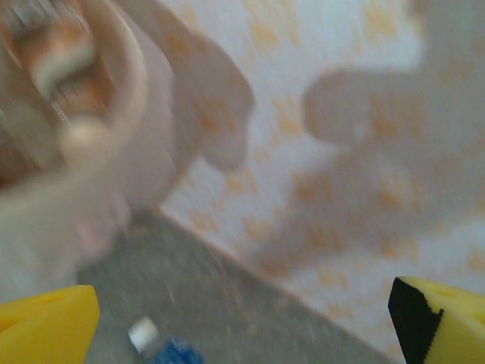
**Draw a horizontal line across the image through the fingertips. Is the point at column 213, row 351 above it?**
No.

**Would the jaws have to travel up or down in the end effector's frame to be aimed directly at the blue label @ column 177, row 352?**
Move down.

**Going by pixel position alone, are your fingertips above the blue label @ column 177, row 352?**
Yes.

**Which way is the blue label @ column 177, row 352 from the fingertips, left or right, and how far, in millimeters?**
About 75 millimeters to the left.

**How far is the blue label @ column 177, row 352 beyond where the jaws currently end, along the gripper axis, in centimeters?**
Around 15.4 centimeters forward.

